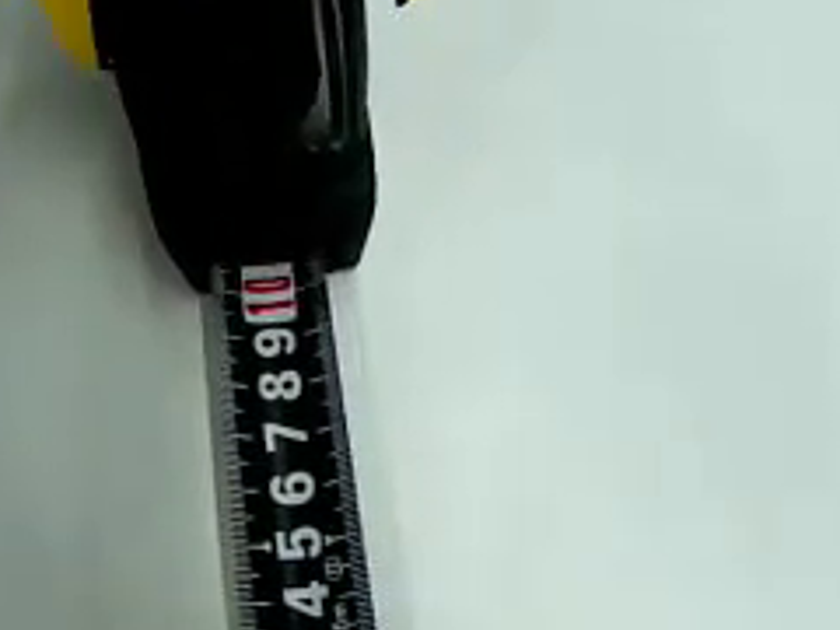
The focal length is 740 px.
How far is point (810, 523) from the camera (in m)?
0.133
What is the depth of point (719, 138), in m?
0.167
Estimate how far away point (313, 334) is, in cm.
13.8
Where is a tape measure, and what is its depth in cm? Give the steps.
Position in the image: (306, 628)
Edges: (226, 563), (361, 543)
Size in the image = √((361 − 226)² + (563 − 543)²) = 136 px
Actual size ≈ 2.4 cm
Distance = focal length × actual size ÷ size in the image = 740 × 2.4 ÷ 136 = 13.1 cm
